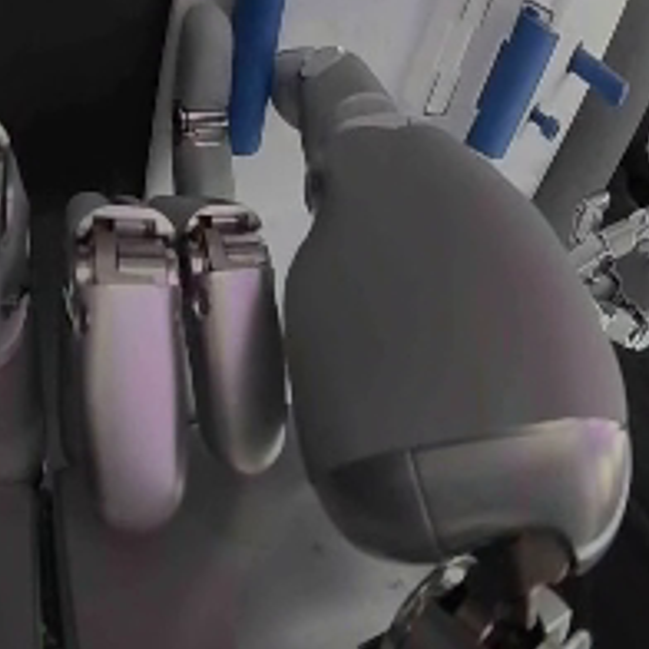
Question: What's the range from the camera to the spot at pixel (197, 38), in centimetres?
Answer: Roughly 10.1 centimetres.

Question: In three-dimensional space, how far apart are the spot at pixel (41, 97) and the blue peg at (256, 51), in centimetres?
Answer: It's about 6.2 centimetres.

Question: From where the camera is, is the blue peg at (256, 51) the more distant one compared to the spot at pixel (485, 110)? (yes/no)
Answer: No

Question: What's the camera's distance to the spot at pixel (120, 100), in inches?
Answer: About 4.5 inches from the camera.

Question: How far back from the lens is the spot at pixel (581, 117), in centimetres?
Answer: 37.6 centimetres or so.

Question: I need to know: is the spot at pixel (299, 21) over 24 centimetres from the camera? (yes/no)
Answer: No

